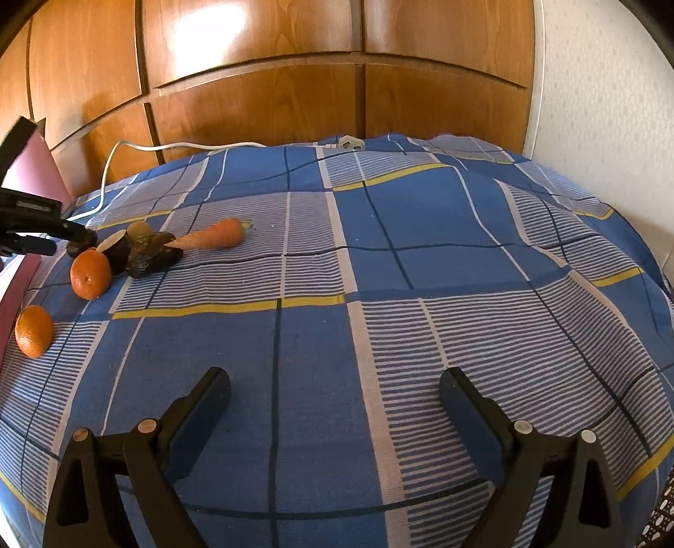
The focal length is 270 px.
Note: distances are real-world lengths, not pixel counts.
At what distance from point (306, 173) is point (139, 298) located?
21.6 cm

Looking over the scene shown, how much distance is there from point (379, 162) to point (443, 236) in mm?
120

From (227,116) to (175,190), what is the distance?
0.636 ft

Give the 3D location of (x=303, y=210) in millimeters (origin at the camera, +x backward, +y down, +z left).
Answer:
(-239, -57, 30)

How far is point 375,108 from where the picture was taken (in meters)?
0.426

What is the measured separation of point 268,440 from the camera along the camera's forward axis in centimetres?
9.0

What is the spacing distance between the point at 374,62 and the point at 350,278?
432 mm

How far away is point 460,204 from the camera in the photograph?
0.234 metres

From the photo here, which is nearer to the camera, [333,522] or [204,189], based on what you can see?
[333,522]

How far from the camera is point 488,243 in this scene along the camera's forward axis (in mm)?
200

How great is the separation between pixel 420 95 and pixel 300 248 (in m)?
0.424

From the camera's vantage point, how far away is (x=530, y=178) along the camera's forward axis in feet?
1.114

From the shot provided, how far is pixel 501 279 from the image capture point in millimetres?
166

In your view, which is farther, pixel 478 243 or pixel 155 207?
pixel 155 207

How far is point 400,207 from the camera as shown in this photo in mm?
240

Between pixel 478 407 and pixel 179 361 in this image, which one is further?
pixel 179 361

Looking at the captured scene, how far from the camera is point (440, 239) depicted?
20.2cm

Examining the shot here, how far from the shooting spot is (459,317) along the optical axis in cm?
14.1

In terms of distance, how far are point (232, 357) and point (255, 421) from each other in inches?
1.48

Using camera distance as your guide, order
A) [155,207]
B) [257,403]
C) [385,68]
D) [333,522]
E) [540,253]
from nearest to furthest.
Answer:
[333,522] → [257,403] → [540,253] → [155,207] → [385,68]

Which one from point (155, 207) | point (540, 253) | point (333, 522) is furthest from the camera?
point (155, 207)

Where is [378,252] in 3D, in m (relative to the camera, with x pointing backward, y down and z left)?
(-0.188, -0.015, -0.029)

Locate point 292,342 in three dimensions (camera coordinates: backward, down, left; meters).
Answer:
(-0.131, 0.034, 0.022)
